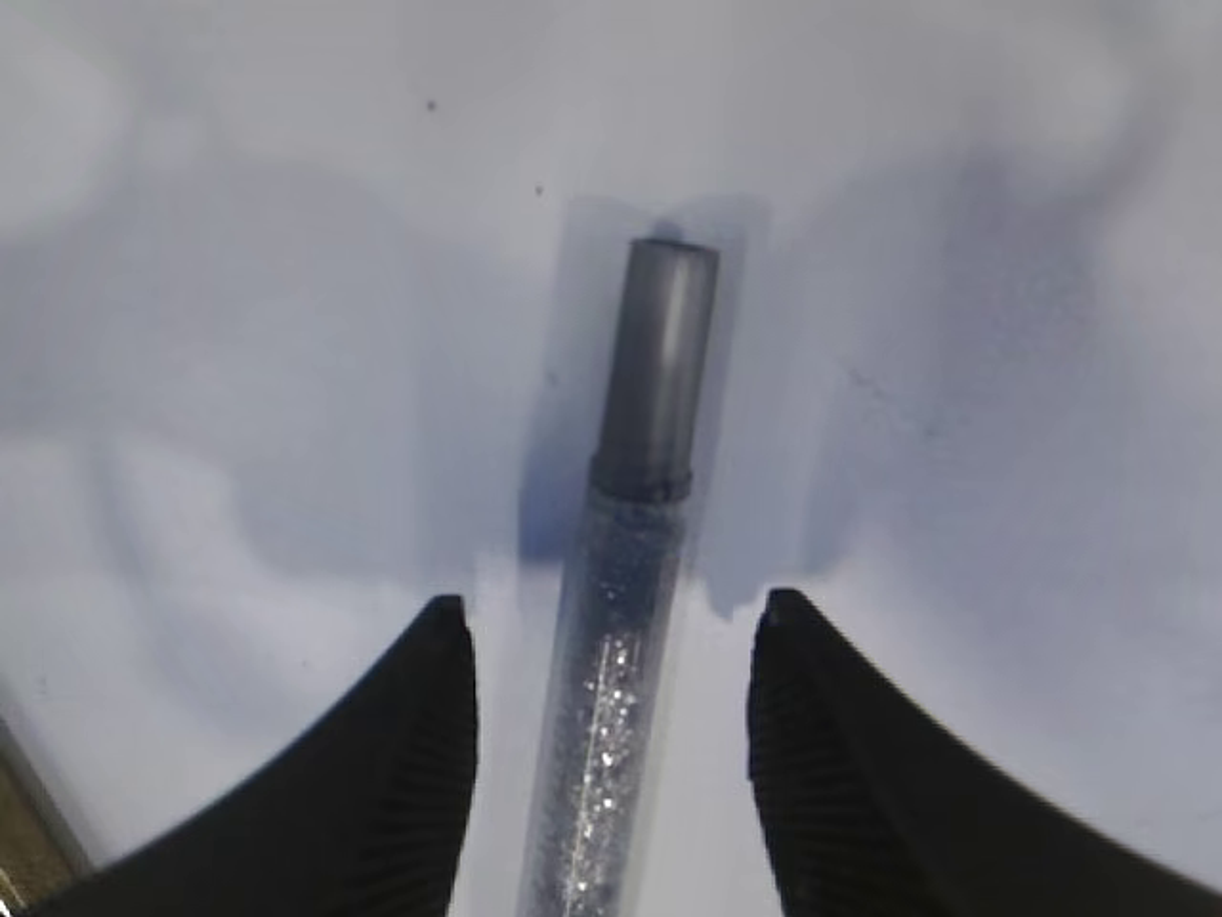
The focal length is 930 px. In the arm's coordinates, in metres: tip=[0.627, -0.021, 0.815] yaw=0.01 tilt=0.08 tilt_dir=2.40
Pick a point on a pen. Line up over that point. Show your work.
Pen: at (623, 633)
Spot straight below the gripper: (608, 590)
Offset right in the image ≈ 0.002 m
Offset up in the image ≈ -0.006 m
Image right, in the arm's axes = (cos(yaw), sin(yaw)) = (cos(0.01), sin(0.01)) = (1.000, 0.010)
Image up, in the arm's axes = (-sin(yaw), cos(yaw)) = (-0.010, 1.000)
Move = offset right · image right + offset up · image up = 0.002 · (1.000, 0.010) + (-0.006) · (-0.010, 1.000) = (0.002, -0.006) m
New position = tip + move = (0.627, -0.021) + (0.002, -0.006) = (0.629, -0.027) m
Length of the move = √(0.002² + (-0.006)²) = 0.006 m
Lined up before moving (within 0.02 m)? 0.006 < 0.02, so yes
